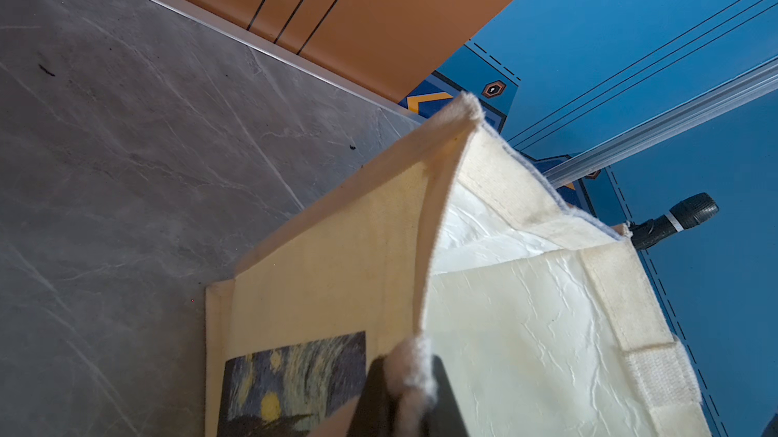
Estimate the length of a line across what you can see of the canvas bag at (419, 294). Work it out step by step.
Real size: about 34.2 cm
Endpoints: (207, 294), (655, 295)
Size in pixels = sqrt((655 - 207)^2 + (295 - 294)^2) = 448 px
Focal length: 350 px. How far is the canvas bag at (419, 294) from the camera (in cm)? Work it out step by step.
Depth = focal length * real size / size in pixels = 350 * 34.2 / 448 = 26.7 cm
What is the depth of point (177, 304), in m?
0.280
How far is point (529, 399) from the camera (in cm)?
25.1
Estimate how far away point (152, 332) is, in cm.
26.2
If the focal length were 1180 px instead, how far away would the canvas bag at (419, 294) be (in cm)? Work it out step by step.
Depth = focal length * real size / size in pixels = 1180 * 34.2 / 448 = 90.1 cm
